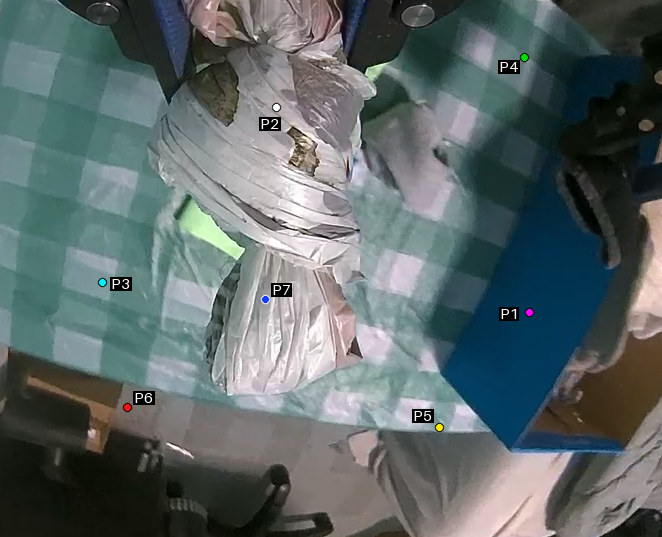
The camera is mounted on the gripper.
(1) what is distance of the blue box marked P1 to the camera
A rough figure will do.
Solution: Approx. 30 cm.
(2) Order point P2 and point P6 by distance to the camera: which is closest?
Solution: Point P2.
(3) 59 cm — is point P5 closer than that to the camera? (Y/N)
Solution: Y.
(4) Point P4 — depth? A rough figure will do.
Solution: Approx. 29 cm.
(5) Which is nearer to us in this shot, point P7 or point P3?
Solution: Point P7.
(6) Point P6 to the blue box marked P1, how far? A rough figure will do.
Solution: Approx. 107 cm.
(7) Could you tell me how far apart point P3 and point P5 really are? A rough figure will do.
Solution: Approx. 32 cm.
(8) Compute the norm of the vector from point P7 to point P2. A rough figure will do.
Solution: Approx. 5 cm.
